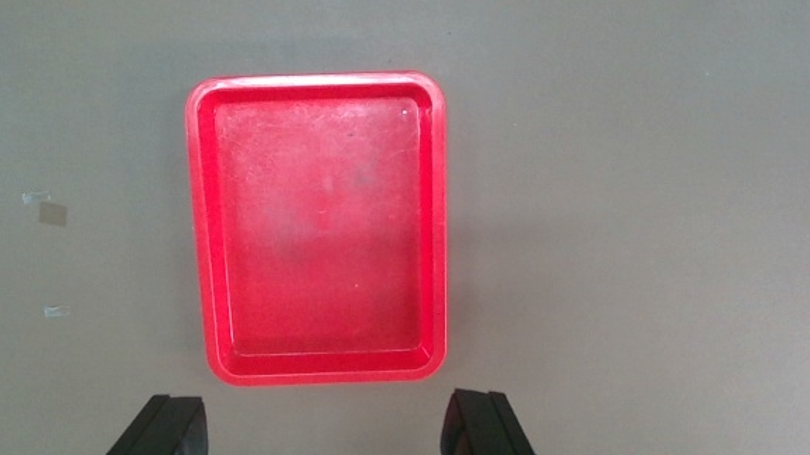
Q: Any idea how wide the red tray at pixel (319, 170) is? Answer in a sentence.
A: The estimated width of the red tray at pixel (319, 170) is 26.5 cm.
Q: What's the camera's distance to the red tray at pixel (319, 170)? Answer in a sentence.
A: The depth of the red tray at pixel (319, 170) is 58.9 cm.
